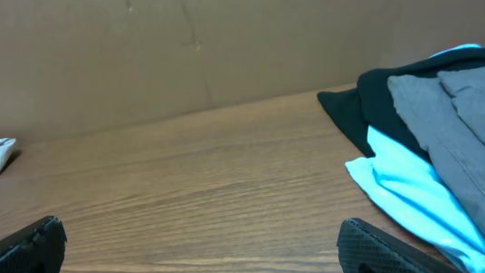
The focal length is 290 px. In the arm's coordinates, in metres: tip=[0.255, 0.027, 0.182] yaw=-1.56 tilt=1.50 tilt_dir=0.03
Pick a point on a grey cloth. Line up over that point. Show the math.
Grey cloth: pixel (461, 158)
Where the gripper would land: below the picture
Error right in the picture ≈ 0.231 m
Error up in the picture ≈ 0.180 m
Picture right, in the arm's axes = (cos(yaw), sin(yaw)) = (cos(-1.56), sin(-1.56)) = (0.011, -1.000)
Picture up, in the arm's axes = (-sin(yaw), cos(yaw)) = (1.000, 0.011)
Move = error right · picture right + error up · picture up = 0.231 · (0.011, -1.000) + 0.180 · (1.000, 0.011) = (0.183, -0.229) m
New position = tip + move = (0.255, 0.027) + (0.183, -0.229) = (0.438, -0.202) m
Length of the move = √(0.183² + (-0.229)²) = 0.293 m
Lined up to begin with (within 0.02 m)? 0.293 ≥ 0.02, so no
